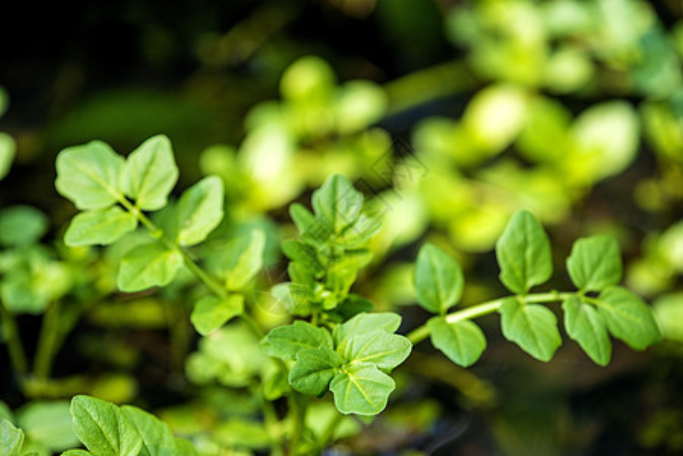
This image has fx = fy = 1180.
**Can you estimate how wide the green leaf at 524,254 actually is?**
0.5in

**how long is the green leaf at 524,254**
0.7in

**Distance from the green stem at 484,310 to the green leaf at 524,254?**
0.7in

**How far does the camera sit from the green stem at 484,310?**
10.6in

